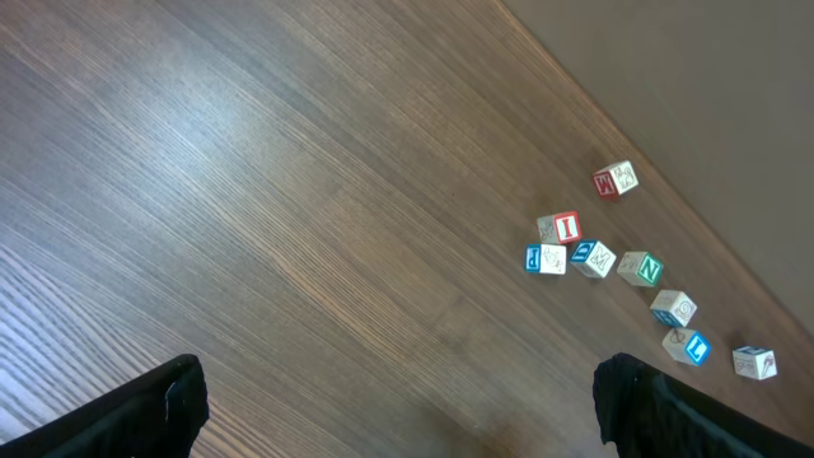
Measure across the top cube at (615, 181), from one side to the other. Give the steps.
True size ≈ 3.6 cm
Edge pixels: (608, 166), (622, 194)
Size in the image = √((622 - 608)² + (194 - 166)²) = 31 px
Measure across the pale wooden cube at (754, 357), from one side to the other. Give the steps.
True size ≈ 3.8 cm
Edge pixels: (754, 346), (754, 378)
Size in the image = 378 - 346 = 32 px
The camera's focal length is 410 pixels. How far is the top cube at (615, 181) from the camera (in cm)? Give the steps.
Depth = focal length · true size / size in the image = 410 · 3.6 / 31 = 47.6 cm
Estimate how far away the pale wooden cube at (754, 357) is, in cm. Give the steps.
Depth = focal length · true size / size in the image = 410 · 3.8 / 32 = 48.7 cm
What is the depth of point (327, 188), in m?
0.404
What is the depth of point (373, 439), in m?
0.397
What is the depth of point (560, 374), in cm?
45.7
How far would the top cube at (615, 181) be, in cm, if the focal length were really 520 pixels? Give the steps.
Depth = focal length · true size / size in the image = 520 · 3.6 / 31 = 60.4 cm
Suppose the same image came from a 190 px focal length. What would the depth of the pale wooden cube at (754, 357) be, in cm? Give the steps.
Depth = focal length · true size / size in the image = 190 · 3.8 / 32 = 22.6 cm
